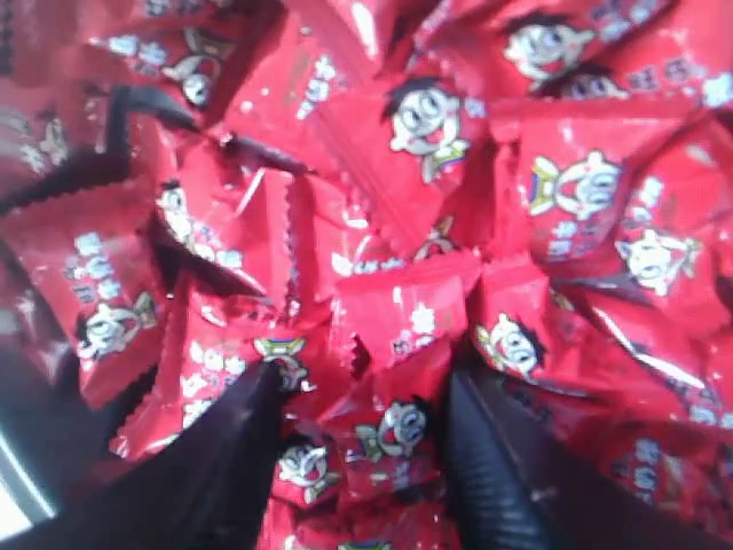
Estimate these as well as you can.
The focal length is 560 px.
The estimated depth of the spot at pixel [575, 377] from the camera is 104mm.
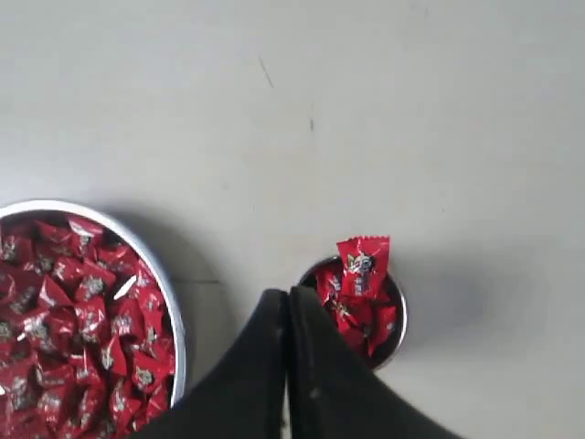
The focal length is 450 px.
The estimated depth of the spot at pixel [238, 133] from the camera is 364mm.
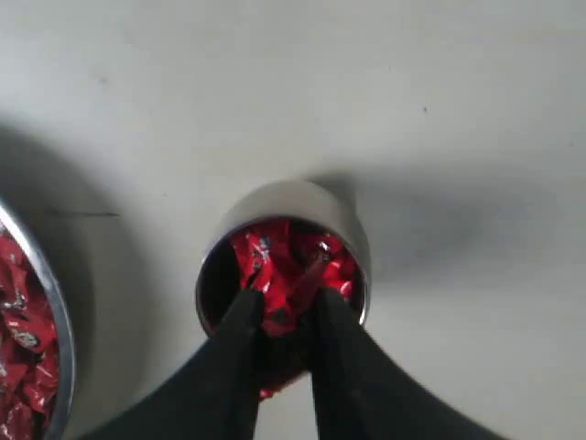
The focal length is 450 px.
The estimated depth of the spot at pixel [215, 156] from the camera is 240mm.
